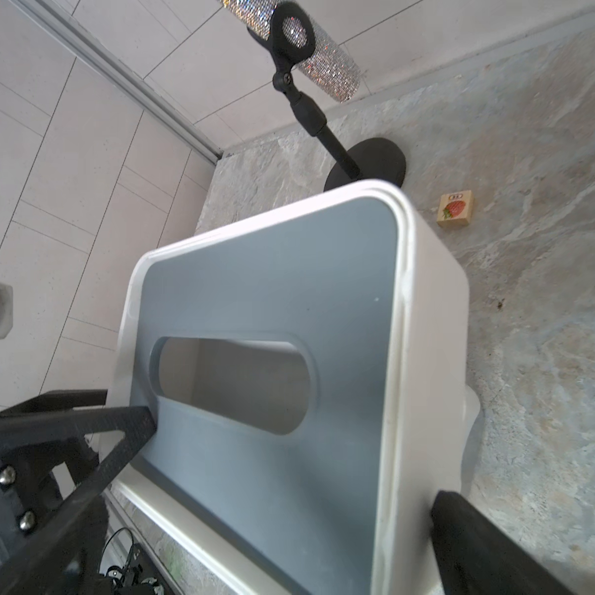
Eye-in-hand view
### how far do I still have to push forward to be even with the black round stand at 378,155
41.9 cm

### Determine whether the small wooden cube is within 60 cm of the end-effector fingertips. Write 1 for yes and 0 for no.
1

### Relative to my gripper, is the black round stand at 378,155 on the left or the right?
right

### Find how much the black round stand at 378,155 is above or below the end effector axis, per the wrist camera.
6.7 cm up

